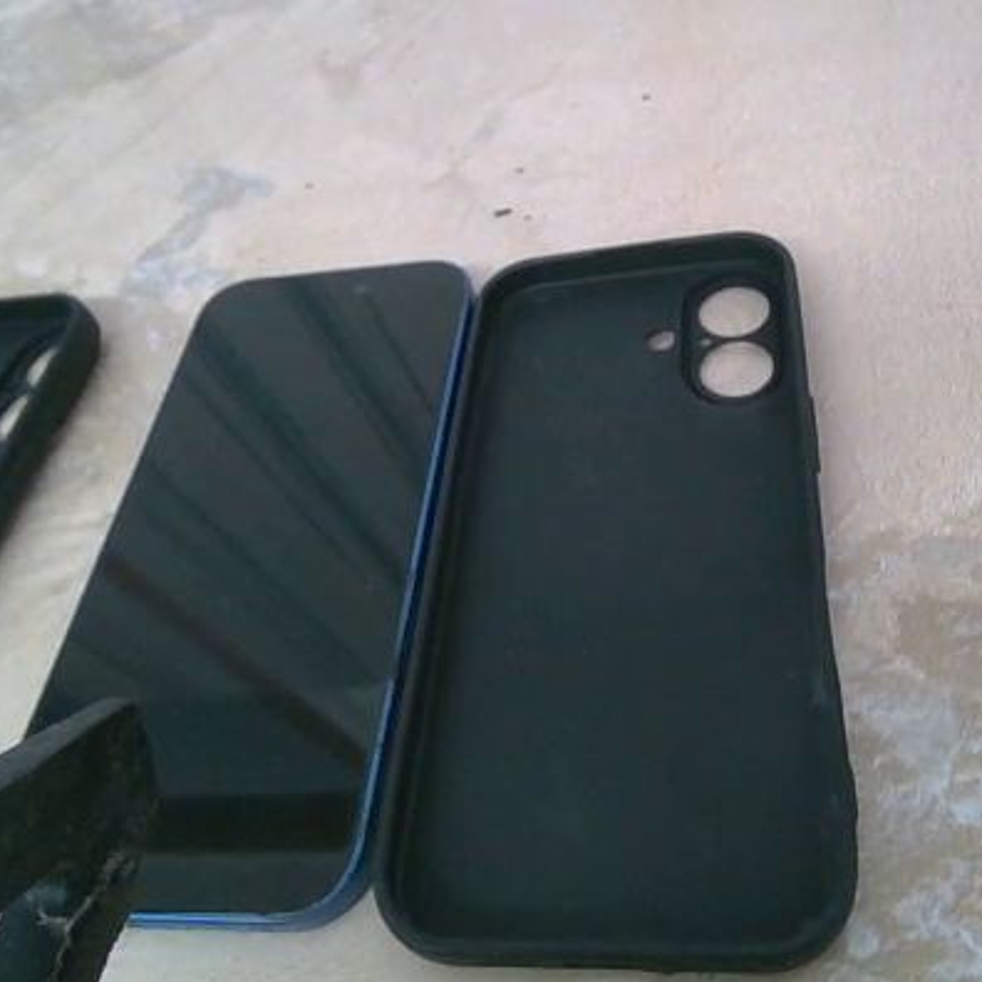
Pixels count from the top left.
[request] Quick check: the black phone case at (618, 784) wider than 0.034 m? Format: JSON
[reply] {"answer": true}
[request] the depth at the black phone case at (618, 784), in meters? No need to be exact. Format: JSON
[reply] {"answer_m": 0.16}
